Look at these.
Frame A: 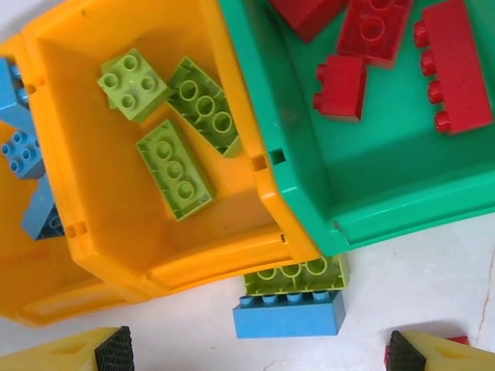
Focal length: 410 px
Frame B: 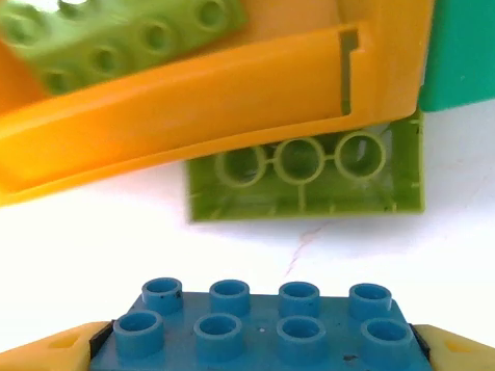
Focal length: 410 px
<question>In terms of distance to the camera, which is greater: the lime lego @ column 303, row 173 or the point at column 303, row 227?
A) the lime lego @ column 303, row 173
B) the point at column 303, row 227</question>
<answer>B)</answer>
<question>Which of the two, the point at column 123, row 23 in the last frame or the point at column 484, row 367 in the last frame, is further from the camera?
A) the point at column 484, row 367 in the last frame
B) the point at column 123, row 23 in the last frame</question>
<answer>B)</answer>
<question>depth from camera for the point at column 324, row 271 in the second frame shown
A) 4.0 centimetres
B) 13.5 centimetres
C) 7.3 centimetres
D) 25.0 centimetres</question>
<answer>B)</answer>
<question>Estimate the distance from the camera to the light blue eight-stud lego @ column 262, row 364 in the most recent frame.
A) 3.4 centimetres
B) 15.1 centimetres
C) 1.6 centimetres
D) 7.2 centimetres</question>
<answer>D)</answer>
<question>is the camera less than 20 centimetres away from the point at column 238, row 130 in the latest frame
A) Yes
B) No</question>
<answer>A)</answer>
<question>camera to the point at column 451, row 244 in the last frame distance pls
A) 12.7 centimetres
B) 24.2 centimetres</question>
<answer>A)</answer>
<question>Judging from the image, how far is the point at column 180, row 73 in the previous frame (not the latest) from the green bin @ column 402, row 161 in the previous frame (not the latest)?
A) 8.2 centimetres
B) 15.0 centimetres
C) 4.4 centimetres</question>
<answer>B)</answer>
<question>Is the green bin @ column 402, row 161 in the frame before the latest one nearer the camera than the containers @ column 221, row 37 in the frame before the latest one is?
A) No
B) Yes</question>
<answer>A)</answer>
